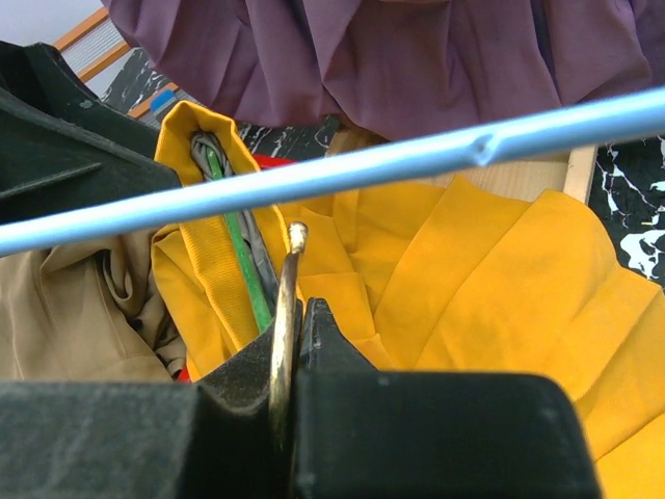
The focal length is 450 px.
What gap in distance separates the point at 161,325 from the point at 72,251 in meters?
0.092

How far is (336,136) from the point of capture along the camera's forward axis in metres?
0.457

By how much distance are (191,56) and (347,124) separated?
15.3 cm

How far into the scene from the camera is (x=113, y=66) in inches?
33.09

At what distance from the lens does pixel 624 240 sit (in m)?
0.352

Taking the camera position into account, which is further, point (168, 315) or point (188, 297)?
point (168, 315)

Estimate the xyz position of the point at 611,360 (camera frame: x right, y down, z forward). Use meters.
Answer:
(0.179, 0.071, 0.288)

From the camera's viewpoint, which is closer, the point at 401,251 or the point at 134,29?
the point at 134,29

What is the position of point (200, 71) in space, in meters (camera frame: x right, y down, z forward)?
(-0.118, -0.158, 0.398)

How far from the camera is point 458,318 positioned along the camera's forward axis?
32.7 cm

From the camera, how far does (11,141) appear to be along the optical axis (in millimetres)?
185

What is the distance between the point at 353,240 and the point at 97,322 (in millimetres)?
228

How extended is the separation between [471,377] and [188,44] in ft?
1.339

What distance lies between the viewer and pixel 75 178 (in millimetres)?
195

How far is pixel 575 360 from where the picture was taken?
0.266 m

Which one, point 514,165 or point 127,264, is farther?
point 514,165

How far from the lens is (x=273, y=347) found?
0.097m

